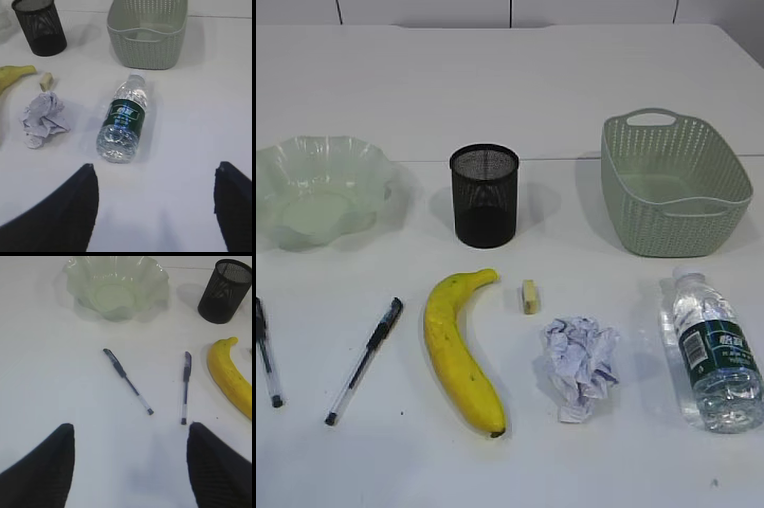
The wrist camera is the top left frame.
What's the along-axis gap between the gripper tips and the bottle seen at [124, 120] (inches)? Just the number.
9.6
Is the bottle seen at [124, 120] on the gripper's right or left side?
left
